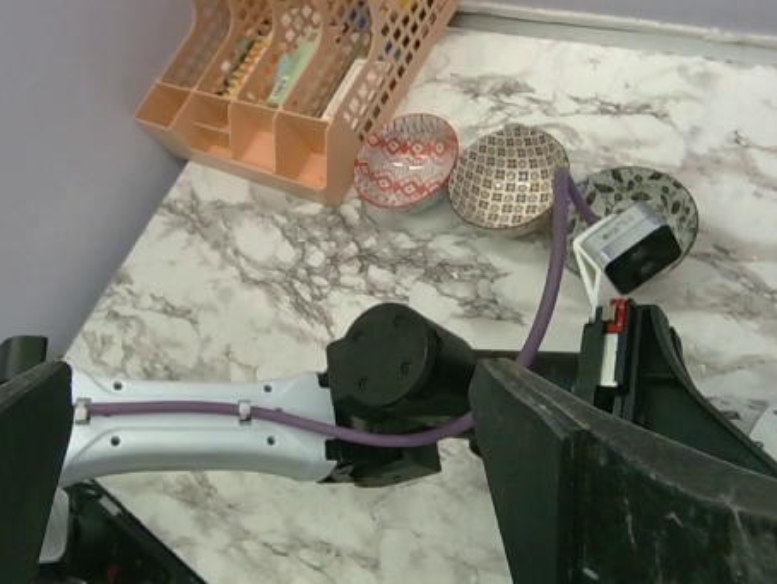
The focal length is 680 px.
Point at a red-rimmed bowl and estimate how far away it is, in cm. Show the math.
Pixel: (408, 158)
Endpoints: (356, 161), (456, 161)
Apparent size = 456 - 356 = 100 px
Actual size ≈ 11.2 cm
Depth = focal length * actual size / apparent size = 680 * 11.2 / 100 = 76.2 cm
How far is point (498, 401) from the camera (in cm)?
13.1
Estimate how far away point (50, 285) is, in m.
0.929
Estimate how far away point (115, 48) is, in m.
0.882
